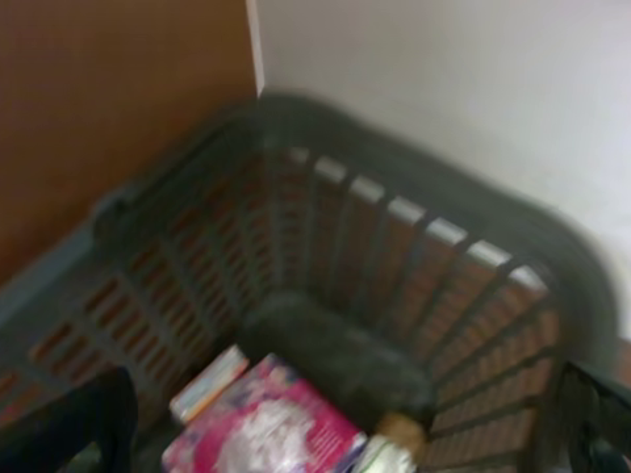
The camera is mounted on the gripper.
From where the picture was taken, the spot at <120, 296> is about 30 cm away.
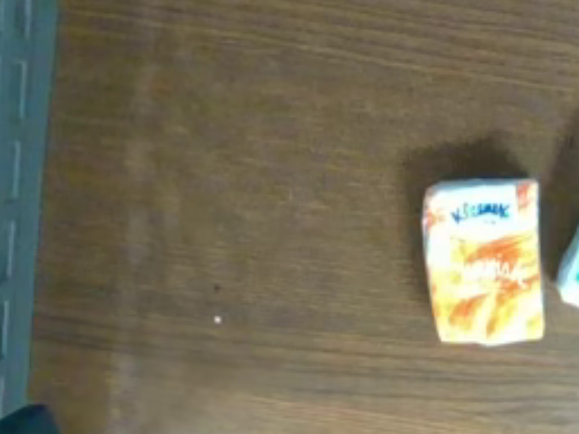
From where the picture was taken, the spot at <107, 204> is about 41 cm away.
